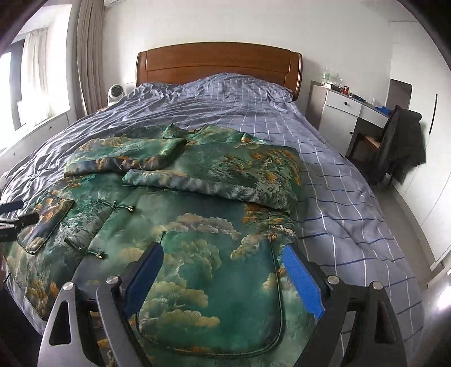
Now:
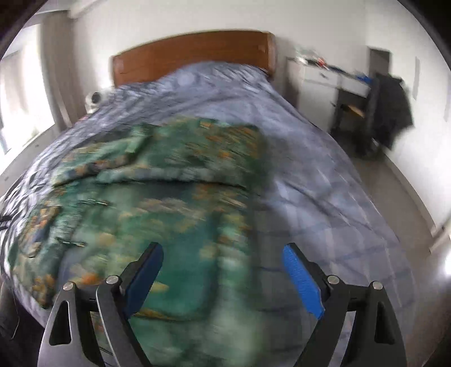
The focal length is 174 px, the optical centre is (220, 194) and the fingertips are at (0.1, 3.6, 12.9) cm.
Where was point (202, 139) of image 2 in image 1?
[244, 155]
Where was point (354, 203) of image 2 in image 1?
[381, 238]
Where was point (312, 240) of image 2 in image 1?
[352, 274]
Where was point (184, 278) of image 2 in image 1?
[243, 312]
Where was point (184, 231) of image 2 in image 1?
[237, 258]
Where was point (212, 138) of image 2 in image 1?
[254, 155]
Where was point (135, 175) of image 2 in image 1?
[169, 182]
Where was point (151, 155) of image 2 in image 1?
[187, 163]
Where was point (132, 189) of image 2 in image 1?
[164, 197]
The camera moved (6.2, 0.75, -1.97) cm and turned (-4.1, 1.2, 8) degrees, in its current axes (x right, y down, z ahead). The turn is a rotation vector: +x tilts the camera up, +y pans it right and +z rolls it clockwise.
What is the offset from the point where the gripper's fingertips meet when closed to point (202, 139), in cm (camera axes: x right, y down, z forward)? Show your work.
Match in image 1: (244, 155)
Lens distortion: small
Without the rotation = (244, 155) rotated by (4.1, -1.2, -8) degrees = (234, 139)
Parallax in x = 234 - 202 = 32 px
Pixels from centre = 234 - 220 = 14 px
Depth = (focal length * move right - pixels from centre * move ahead) / parallax = (174 * 6.2 - 14 * (-1.97)) / 32 = (1078.8 - (-27.58)) / 32 = 1106.38 / 32 = 34.6 cm
Right of the camera: about -3.6 cm
Down from the camera: about -11.4 cm
Offset = (right, down, depth) - fingertips = (-3.6, -11.4, 34.6) - (0.1, 3.6, 12.9) = (-3.7, -15.0, 21.7) cm
Would the fingertips close on that exact spot? no
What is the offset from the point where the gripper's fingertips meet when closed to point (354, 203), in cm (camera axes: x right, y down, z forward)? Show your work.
Match in image 1: (381, 238)
Lens distortion: too large to triangulate
Estimated depth: about 22.6 cm
Right of the camera: about 22.5 cm
Down from the camera: about 1.4 cm
Offset = (right, down, depth) - fingertips = (22.5, 1.4, 22.6) - (0.1, 3.6, 12.9) = (22.4, -2.2, 9.7) cm
Would the fingertips close on that exact spot? no
